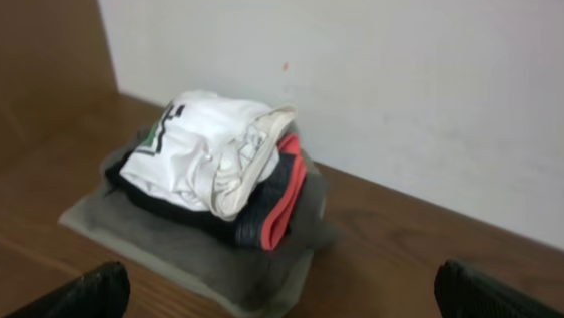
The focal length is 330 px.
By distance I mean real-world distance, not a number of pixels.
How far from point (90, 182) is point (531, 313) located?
1.878 ft

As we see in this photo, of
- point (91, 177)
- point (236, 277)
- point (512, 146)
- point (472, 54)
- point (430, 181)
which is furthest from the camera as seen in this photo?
point (430, 181)

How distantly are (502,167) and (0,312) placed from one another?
693mm

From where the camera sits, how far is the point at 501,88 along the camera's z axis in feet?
1.412

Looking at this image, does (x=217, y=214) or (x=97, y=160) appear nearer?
(x=217, y=214)

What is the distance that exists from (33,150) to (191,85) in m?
0.285

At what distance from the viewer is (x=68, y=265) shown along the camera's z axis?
0.416 metres

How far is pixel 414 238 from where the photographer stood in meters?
0.527

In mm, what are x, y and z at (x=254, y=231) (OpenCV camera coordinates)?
(-32, 85, 385)

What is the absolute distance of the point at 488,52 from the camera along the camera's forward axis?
41.0 centimetres

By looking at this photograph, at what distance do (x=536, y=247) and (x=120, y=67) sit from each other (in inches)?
32.96

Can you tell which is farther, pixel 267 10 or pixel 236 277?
pixel 267 10

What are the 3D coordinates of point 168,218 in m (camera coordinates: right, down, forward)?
(-0.147, 0.077, 0.423)

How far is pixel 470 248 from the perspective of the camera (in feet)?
1.734

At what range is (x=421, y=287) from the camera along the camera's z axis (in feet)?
1.526

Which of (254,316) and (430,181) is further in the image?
(430,181)

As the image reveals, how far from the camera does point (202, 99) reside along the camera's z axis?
19.48 inches

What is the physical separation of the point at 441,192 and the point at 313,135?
0.805 ft

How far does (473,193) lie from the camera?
0.545m

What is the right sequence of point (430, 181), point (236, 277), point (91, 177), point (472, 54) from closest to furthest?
point (236, 277)
point (472, 54)
point (91, 177)
point (430, 181)

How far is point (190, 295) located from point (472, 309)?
39.4 centimetres

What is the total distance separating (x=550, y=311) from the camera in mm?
63

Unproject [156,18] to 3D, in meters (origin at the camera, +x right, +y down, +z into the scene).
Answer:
(-0.212, -0.238, 0.552)
